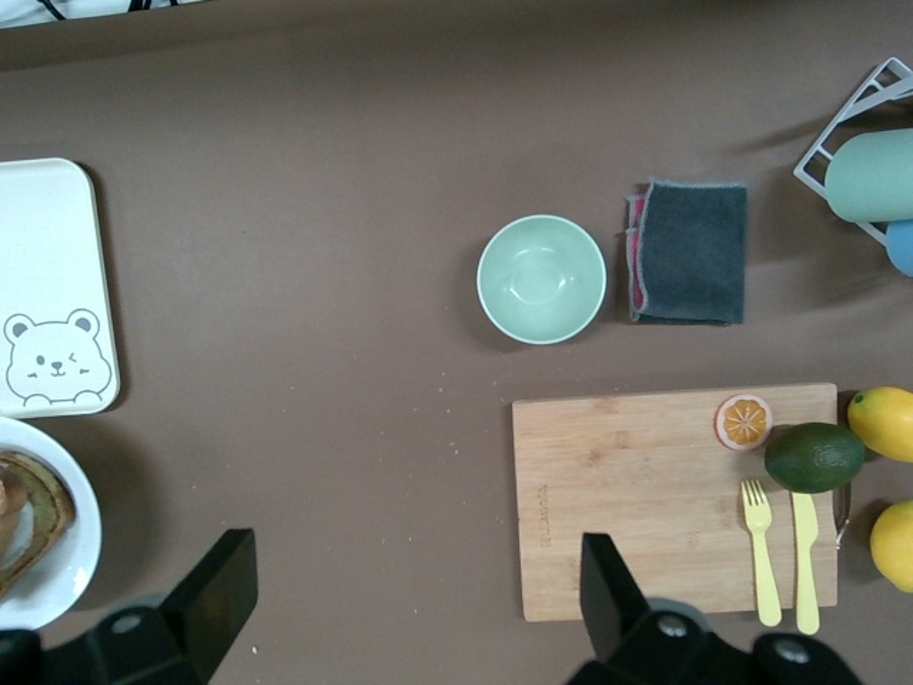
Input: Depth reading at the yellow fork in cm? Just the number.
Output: 57
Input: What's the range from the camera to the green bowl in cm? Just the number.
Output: 56
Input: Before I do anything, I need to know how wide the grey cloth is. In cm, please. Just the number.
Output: 12
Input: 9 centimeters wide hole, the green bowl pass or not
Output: Nope.
